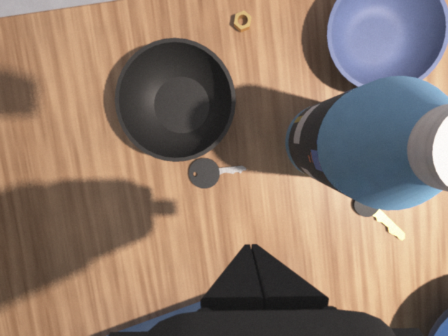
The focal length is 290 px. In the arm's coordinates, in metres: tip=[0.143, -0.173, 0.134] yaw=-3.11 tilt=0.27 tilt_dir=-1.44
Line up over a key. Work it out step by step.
Key: at (209, 172)
Going straight down, the gripper lands at: (243, 196)
Gap right in the picture ≈ -0.028 m
Gap up in the picture ≈ 0.021 m
Picture right, in the arm's axes = (cos(yaw), sin(yaw)) = (cos(-3.11), sin(-3.11)) = (-1.000, -0.032)
Picture up, in the arm's axes = (-sin(yaw), cos(yaw)) = (0.032, -1.000)
Move = gap right × picture right + gap up × picture up = -0.028 × (-1.000, -0.032) + 0.021 × (0.032, -1.000) = (0.029, -0.020) m
Goal = tip + move = (0.143, -0.173) + (0.029, -0.020) = (0.172, -0.193) m
Length of the move = √(0.029² + (-0.020)²) = 0.035 m
Lined up before moving (within 0.02 m)? 0.035 ≥ 0.02, so no
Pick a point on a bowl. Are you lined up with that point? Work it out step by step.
Bowl: at (175, 99)
Going straight down, the gripper lands at: (243, 196)
Gap right in the picture ≈ -0.055 m
Gap up in the picture ≈ 0.083 m
Picture right, in the arm's axes = (cos(yaw), sin(yaw)) = (cos(-3.11), sin(-3.11)) = (-1.000, -0.032)
Picture up, in the arm's axes = (-sin(yaw), cos(yaw)) = (0.032, -1.000)
Move = gap right × picture right + gap up × picture up = -0.055 × (-1.000, -0.032) + 0.083 × (0.032, -1.000) = (0.058, -0.081) m
Goal = tip + move = (0.143, -0.173) + (0.058, -0.081) = (0.201, -0.254) m
Length of the move = √(0.058² + (-0.081)²) = 0.100 m
Lined up (within 0.02 m)? 0.100 ≥ 0.02, so no
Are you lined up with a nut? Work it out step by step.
Nut: at (244, 16)
Going straight down, the gripper lands at: (243, 196)
Gap right in the picture ≈ 0.004 m
Gap up in the picture ≈ 0.148 m
Picture right, in the arm's axes = (cos(yaw), sin(yaw)) = (cos(-3.11), sin(-3.11)) = (-1.000, -0.032)
Picture up, in the arm's axes = (-sin(yaw), cos(yaw)) = (0.032, -1.000)
Move = gap right × picture right + gap up × picture up = 0.004 × (-1.000, -0.032) + 0.148 × (0.032, -1.000) = (0.001, -0.148) m
Goal = tip + move = (0.143, -0.173) + (0.001, -0.148) = (0.144, -0.321) m
Length of the move = √(0.001² + (-0.148)²) = 0.148 m
Lined up (within 0.02 m)? 0.148 ≥ 0.02, so no
